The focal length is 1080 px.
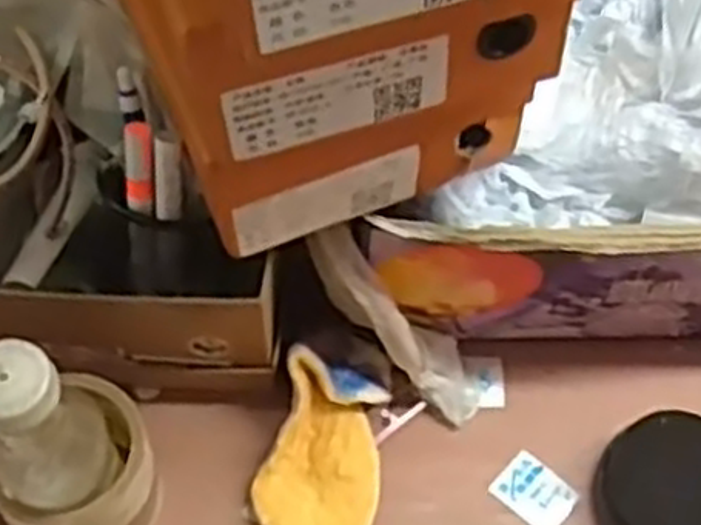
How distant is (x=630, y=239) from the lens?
22.92 inches

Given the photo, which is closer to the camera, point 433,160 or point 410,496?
point 433,160

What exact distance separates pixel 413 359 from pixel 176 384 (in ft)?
0.480

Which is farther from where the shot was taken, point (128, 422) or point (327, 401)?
point (327, 401)

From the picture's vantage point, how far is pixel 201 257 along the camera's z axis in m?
0.645

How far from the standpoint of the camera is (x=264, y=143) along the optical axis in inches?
18.77

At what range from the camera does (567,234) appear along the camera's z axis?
58.6 centimetres

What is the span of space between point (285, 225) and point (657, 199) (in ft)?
0.720

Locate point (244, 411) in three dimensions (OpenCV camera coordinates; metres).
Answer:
(-0.067, 0.094, 0.677)

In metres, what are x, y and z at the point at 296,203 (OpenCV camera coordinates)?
(-0.027, -0.029, 0.540)

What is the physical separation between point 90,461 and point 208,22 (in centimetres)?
25.5

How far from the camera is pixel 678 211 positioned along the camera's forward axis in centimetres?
62.1

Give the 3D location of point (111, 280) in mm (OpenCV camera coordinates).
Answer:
(-147, 11, 666)

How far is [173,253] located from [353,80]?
0.206 meters

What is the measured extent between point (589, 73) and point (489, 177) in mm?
89

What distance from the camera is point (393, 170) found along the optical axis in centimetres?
54.7

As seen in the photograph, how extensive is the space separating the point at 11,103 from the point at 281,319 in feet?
0.668

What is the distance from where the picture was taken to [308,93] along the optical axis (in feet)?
1.505

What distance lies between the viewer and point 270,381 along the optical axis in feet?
2.141

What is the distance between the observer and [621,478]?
629 mm

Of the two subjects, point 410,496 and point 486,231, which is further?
point 410,496
